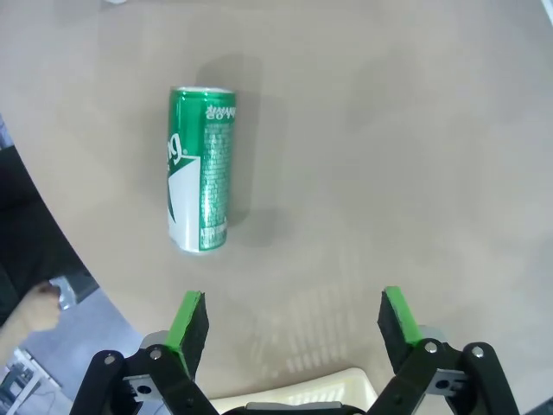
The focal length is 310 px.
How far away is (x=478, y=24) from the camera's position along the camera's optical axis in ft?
0.645

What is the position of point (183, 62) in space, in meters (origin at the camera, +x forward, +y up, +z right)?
(0.240, 0.129, -0.079)

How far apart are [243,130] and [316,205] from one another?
0.090m

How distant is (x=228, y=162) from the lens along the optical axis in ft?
0.813

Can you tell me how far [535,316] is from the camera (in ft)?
0.970

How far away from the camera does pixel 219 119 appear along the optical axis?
220 millimetres

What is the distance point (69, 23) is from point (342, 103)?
0.288 meters

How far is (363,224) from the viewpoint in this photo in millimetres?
275

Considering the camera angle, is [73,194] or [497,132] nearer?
[497,132]

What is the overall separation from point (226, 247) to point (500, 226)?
0.913ft

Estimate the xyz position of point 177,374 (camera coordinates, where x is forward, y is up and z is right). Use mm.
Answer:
(83, -49, -30)

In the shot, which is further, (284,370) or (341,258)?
(284,370)

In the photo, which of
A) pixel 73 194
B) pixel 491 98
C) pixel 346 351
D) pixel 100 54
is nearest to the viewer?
pixel 491 98

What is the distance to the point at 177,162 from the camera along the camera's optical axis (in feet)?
0.748

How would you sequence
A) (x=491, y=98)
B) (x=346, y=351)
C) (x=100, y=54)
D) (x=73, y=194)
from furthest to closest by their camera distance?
1. (x=346, y=351)
2. (x=73, y=194)
3. (x=100, y=54)
4. (x=491, y=98)

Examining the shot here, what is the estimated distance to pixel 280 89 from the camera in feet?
0.792

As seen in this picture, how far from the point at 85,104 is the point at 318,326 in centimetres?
33.7

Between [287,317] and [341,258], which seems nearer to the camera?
[341,258]

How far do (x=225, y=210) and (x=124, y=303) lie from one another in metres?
0.204

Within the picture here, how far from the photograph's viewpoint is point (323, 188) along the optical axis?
10.54 inches

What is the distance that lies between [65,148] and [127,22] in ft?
0.490

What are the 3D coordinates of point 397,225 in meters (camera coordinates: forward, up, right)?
(0.272, -0.011, 0.111)

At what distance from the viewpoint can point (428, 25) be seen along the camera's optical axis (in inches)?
8.11
